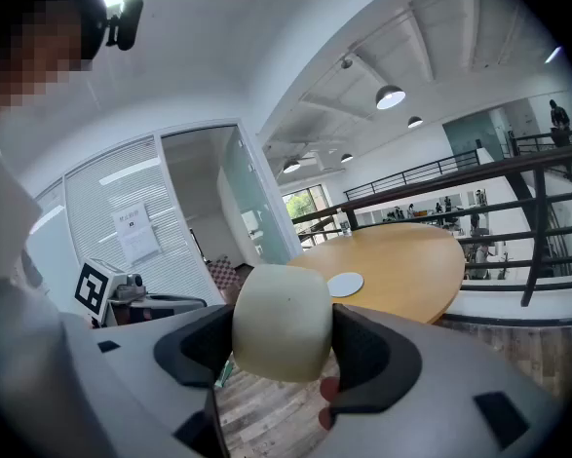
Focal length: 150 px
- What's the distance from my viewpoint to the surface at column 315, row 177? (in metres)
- That's 5.954 metres.
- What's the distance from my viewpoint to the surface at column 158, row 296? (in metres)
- That's 0.181 metres.
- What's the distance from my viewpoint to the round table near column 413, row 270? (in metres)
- That's 0.415 metres.
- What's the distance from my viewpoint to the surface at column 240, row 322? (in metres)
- That's 0.070 metres.
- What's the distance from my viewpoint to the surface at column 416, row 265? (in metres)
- That's 0.427 metres.
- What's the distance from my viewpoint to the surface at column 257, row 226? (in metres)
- That's 2.058 metres.
